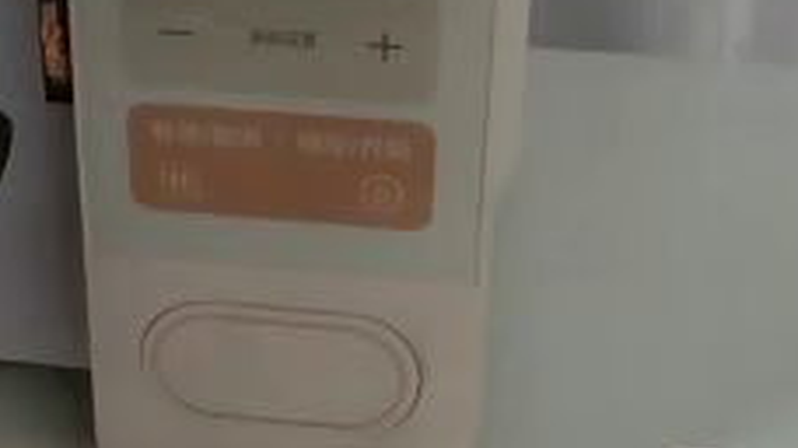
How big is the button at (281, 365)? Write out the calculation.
Physical span ≈ 5.7 cm
Endpoints: (143, 352), (422, 379)
Apparent span = √((422 - 143)² + (379 - 352)²) = 280 px
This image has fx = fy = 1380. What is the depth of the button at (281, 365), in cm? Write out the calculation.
Distance = focal length × physical span / apparent span = 1380 × 5.7 / 280 = 28.1 cm
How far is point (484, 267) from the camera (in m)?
0.267
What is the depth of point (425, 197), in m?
0.261
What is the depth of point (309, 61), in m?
0.253
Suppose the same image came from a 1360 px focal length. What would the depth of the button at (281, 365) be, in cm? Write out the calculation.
Distance = focal length × physical span / apparent span = 1360 × 5.7 / 280 = 27.7 cm
